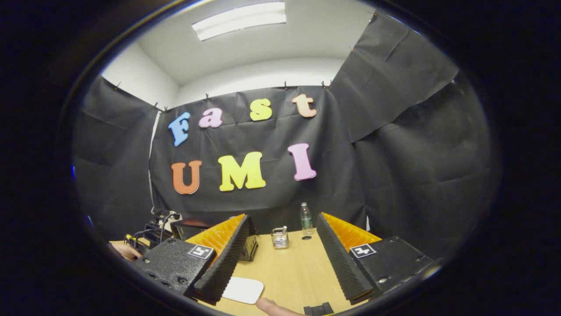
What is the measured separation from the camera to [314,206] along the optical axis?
3.082 feet

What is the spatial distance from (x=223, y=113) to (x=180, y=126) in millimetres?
494

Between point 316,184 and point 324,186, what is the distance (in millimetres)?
64

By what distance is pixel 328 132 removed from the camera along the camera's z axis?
110.7 centimetres

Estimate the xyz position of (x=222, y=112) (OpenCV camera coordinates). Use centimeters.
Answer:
(-56.9, -54.2, 120.7)

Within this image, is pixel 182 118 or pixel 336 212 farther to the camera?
pixel 182 118

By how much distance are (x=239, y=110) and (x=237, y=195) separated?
2.844ft

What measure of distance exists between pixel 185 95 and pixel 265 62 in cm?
162.7

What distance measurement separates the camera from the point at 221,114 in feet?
3.91

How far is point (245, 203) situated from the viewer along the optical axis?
956 mm

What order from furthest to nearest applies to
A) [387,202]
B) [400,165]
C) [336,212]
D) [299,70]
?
[299,70] > [336,212] > [387,202] > [400,165]

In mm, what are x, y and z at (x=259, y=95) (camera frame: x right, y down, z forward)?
(-219, -758, 1262)

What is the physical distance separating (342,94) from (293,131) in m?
0.61

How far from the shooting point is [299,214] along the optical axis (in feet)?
3.04

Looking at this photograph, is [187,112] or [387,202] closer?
[387,202]

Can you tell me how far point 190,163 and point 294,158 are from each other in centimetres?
88.5

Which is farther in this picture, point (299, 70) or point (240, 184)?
point (299, 70)

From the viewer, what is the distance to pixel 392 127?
0.59 meters

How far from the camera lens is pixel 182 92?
1.87 meters

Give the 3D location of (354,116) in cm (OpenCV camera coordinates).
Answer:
(57.3, -39.1, 93.8)

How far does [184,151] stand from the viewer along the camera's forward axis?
1067 millimetres

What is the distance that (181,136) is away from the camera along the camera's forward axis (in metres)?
1.10

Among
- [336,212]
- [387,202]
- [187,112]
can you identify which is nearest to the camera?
[387,202]
